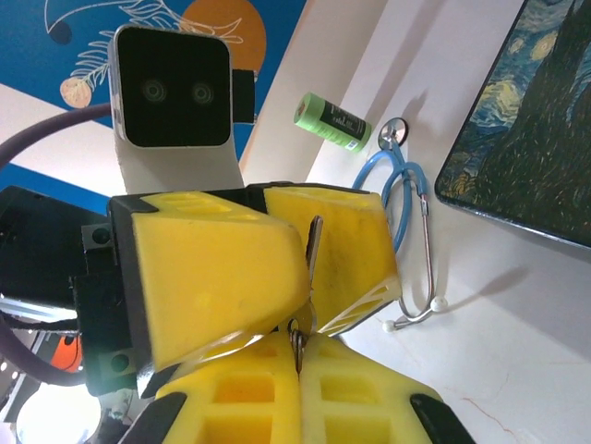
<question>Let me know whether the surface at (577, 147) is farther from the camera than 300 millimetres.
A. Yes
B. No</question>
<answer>B</answer>
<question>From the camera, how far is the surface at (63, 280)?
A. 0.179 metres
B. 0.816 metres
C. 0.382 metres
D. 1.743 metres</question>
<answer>A</answer>
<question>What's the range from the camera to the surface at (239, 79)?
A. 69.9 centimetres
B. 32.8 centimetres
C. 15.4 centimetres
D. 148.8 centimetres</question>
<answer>C</answer>
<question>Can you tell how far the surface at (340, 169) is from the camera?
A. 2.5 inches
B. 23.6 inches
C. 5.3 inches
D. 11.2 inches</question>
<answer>B</answer>
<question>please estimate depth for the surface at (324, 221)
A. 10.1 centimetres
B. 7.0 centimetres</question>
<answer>A</answer>
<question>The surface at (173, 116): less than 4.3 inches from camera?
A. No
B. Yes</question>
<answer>A</answer>
